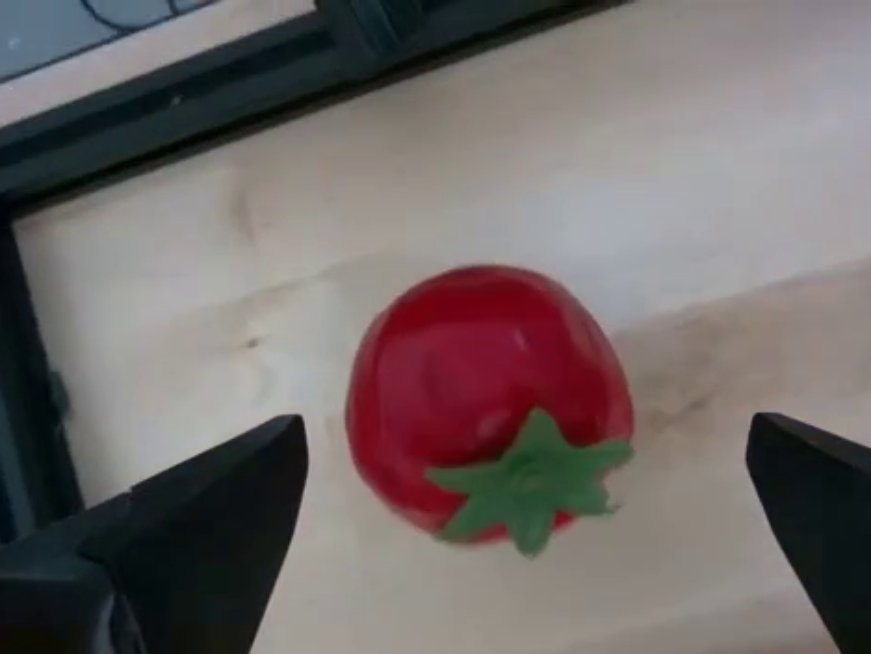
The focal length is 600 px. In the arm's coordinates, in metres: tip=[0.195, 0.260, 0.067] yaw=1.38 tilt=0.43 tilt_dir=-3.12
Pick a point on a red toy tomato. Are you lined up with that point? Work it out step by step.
Red toy tomato: at (485, 418)
Spot straight below the gripper: (528, 440)
Offset right in the picture ≈ -0.009 m
Offset up in the picture ≈ 0.004 m
Picture right, in the arm's axes = (cos(yaw), sin(yaw)) = (cos(1.38), sin(1.38)) = (0.190, 0.982)
Picture up, in the arm's axes = (-sin(yaw), cos(yaw)) = (-0.982, 0.190)
Move = offset right × picture right + offset up × picture up = -0.009 × (0.190, 0.982) + 0.004 × (-0.982, 0.190) = (-0.006, -0.008) m
New position = tip + move = (0.195, 0.260) + (-0.006, -0.008) = (0.189, 0.252) m
Length of the move = √((-0.006)² + (-0.008)²) = 0.010 m
Lined up (within 0.02 m)? 0.010 < 0.02, so yes
